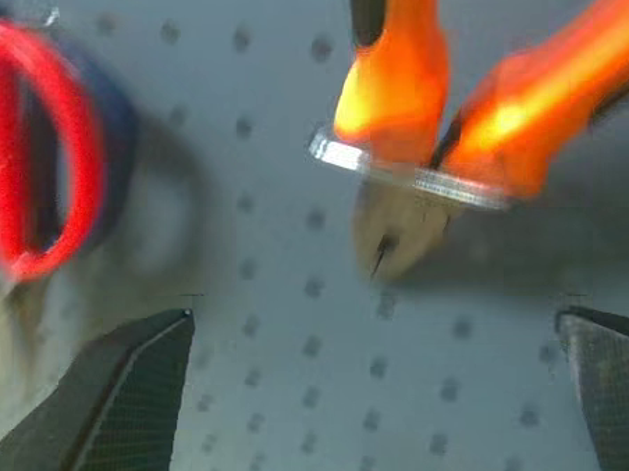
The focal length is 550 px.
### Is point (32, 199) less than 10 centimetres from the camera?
No

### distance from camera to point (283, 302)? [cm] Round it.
17 centimetres

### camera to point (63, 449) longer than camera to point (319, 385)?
No

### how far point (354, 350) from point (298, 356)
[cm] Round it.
2 centimetres

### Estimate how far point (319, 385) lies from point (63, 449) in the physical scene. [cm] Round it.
13 centimetres

